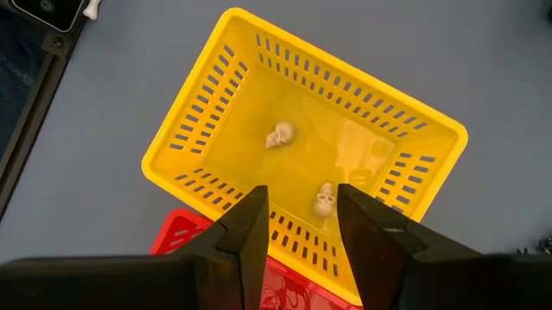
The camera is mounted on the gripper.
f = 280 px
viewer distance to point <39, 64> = 23.8 cm
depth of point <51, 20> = 20.7 cm
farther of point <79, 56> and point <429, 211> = point <79, 56>
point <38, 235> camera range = 24.0 cm
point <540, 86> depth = 20.2 cm
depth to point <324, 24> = 22.1 cm
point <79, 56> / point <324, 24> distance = 21.2 cm
